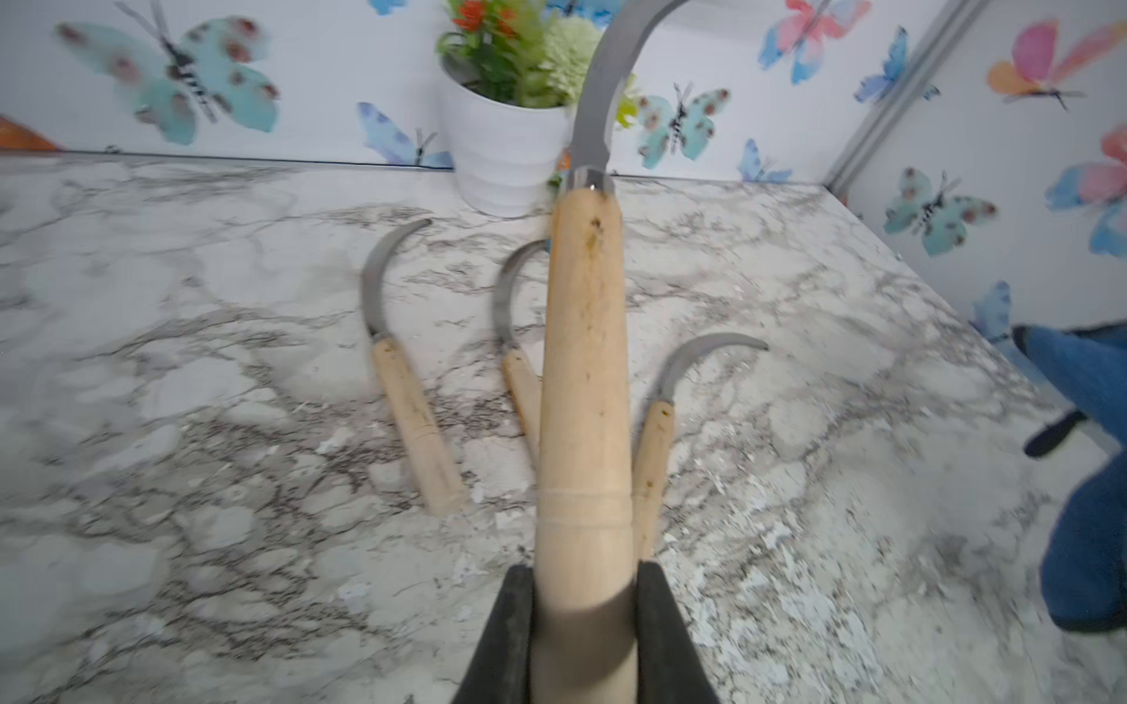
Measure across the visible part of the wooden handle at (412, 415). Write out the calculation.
Actual span ≈ 12.7 cm
Edges: (382, 338), (450, 511)
Span in pixels = √((450 − 382)² + (511 − 338)²) = 186 px
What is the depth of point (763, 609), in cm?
25.6
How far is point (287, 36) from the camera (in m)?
0.36
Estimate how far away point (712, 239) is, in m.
0.50
